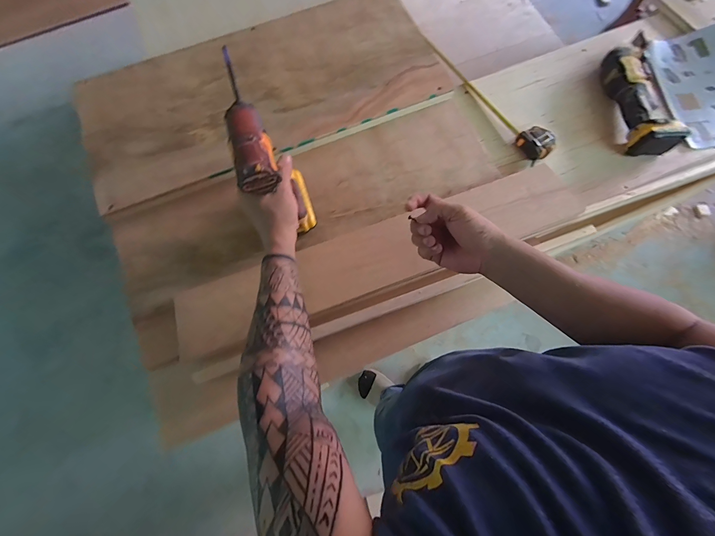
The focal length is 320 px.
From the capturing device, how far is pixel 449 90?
25.89 inches

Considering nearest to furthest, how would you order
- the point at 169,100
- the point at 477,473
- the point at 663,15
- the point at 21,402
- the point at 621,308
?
the point at 477,473
the point at 621,308
the point at 169,100
the point at 663,15
the point at 21,402

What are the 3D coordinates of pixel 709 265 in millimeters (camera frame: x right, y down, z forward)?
(1781, -15, 1606)

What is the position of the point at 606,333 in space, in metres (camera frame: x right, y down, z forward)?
(0.304, 0.080, 0.387)

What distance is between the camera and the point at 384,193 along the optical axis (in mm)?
627

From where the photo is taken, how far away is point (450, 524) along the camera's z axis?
7.04 inches

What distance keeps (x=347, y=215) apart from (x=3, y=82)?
2.511 m

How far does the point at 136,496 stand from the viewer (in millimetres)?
1422

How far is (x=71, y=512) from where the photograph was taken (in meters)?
1.278

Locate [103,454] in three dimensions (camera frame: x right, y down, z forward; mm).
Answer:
(-1154, 850, 1445)

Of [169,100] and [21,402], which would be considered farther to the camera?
[21,402]

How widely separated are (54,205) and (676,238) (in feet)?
11.003

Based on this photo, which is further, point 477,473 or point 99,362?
point 99,362

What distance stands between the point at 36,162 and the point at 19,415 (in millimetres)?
1370

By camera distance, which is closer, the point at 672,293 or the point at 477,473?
the point at 477,473

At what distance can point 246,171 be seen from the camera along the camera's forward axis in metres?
0.384

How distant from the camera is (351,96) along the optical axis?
668 millimetres

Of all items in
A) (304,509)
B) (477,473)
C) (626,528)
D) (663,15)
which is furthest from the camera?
(663,15)

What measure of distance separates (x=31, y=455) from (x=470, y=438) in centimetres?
197.3

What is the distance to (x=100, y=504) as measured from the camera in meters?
1.346

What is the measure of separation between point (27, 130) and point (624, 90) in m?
2.741

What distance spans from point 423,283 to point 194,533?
1.683 metres

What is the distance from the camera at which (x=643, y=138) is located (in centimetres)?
63.0
